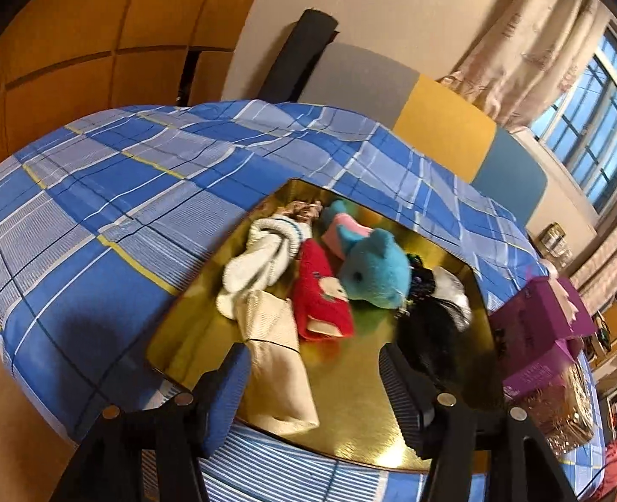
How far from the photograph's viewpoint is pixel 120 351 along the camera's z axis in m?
0.148

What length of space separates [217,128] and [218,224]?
342 millimetres

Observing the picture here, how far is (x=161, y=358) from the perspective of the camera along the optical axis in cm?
13.2

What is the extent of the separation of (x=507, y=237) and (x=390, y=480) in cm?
78.5

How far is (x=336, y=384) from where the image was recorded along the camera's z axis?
191mm

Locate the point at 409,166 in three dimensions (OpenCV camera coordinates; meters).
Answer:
(0.269, -0.232, 0.652)

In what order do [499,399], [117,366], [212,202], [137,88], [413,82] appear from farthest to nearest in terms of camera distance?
[413,82] > [137,88] > [212,202] > [499,399] > [117,366]

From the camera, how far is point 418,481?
137 mm

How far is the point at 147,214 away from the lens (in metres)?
0.265

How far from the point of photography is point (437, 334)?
22.7 centimetres

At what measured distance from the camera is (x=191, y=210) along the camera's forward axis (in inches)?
11.60

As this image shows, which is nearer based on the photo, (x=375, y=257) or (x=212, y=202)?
(x=375, y=257)

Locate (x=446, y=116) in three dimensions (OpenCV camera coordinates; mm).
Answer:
(521, -534, 820)

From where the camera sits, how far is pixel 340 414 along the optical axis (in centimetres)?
17.2

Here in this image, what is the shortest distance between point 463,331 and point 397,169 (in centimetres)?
47.3

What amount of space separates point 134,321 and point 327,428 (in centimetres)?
17.1

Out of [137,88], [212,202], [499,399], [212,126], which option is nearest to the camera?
[499,399]

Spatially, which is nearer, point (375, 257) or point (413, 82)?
point (375, 257)

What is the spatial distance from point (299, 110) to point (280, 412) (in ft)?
2.597

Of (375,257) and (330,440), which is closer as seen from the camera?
(330,440)

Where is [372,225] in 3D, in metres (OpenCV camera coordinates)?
(0.083, -0.034, 0.332)

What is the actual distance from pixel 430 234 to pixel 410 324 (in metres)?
0.278

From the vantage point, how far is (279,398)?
0.149 metres
